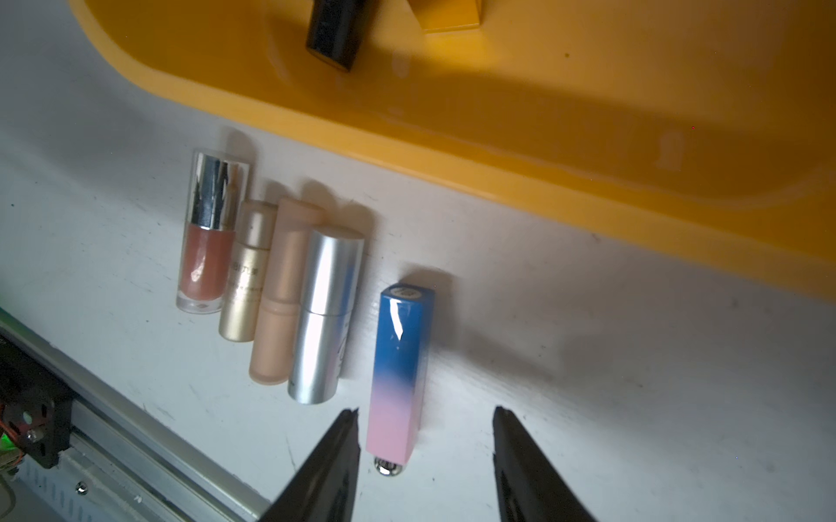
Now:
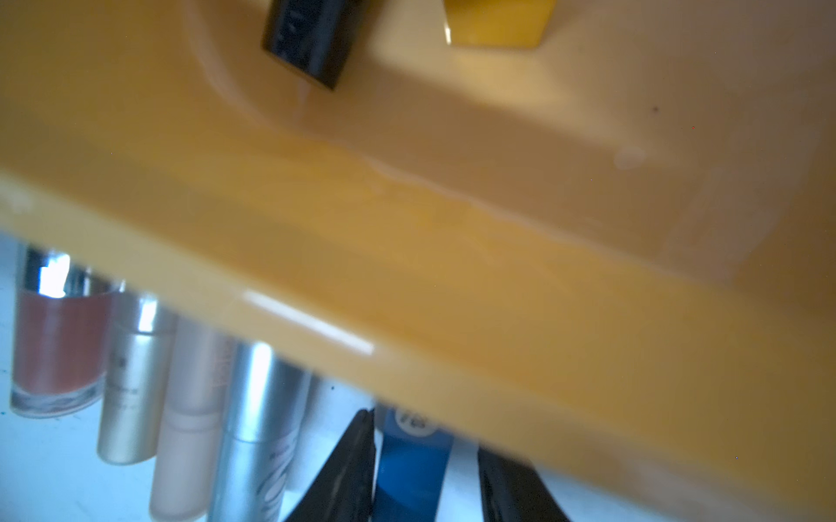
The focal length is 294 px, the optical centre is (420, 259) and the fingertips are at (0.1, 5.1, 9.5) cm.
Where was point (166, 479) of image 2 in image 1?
[262, 348]
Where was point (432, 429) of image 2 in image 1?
[418, 295]
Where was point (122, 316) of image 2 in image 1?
[240, 238]
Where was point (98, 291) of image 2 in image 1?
[228, 225]
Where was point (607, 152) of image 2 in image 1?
[541, 89]
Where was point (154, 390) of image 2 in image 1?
[256, 288]
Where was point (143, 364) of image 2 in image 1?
[250, 269]
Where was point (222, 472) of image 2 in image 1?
[298, 337]
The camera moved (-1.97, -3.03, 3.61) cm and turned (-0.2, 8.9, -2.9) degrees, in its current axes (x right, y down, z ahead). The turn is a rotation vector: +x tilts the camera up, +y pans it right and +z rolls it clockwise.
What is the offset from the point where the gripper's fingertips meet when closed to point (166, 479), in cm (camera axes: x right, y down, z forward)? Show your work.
In image 1: (262, 348)
Lens distortion: small
Without the rotation = (262, 348) rotated by (0.2, -8.9, 2.9) degrees = (192, 346)
Shift in y = 346 - 479 = -133 px
Pixels from centre = 346 - 259 = 87 px
Depth = (focal length · move down - pixels from centre · move ahead) / shift = (294 · (-3.03) - 87 · 3.61) / (-133) = (-890.82 - 314.07) / (-133) = -1204.89 / (-133) = 9.1 cm
Right of the camera ≈ -7.9 cm
Down from the camera ≈ 6.4 cm
From the fingertips = (right, down, depth) - fingertips = (-7.9, 6.4, 9.1) - (0.1, 5.1, 9.5) = (-8.0, 1.3, -0.4) cm
Between the fingers? no
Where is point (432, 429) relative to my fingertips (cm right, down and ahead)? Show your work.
In image 1: (418, 295)
Lens distortion: small
Without the rotation = (418, 295) rotated by (0.2, -8.9, 2.9) degrees = (370, 293)
Shift in y = 293 - 429 = -136 px
Pixels from centre = 293 - 259 = 34 px
Depth = (focal length · move down - pixels from centre · move ahead) / shift = (294 · (-3.03) - 34 · 3.61) / (-136) = (-890.82 - 122.74) / (-136) = -1013.56 / (-136) = 7.5 cm
Right of the camera ≈ 0.3 cm
Down from the camera ≈ 4.0 cm
From the fingertips = (right, down, depth) - fingertips = (0.3, 4.0, 7.5) - (0.1, 5.1, 9.5) = (0.2, -1.1, -2.0) cm
Between the fingers? no
